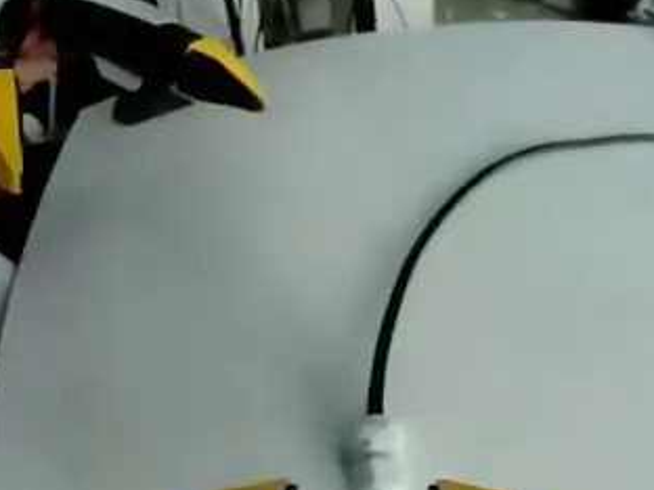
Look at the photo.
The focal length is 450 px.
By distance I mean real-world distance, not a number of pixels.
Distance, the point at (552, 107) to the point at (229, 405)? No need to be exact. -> 35 cm
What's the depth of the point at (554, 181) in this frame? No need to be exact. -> 27 cm
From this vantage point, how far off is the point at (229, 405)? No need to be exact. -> 18 cm
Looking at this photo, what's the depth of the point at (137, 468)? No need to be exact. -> 16 cm
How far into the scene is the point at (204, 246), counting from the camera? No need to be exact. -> 26 cm
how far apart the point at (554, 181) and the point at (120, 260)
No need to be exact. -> 29 cm
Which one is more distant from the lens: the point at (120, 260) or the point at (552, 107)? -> The point at (552, 107)
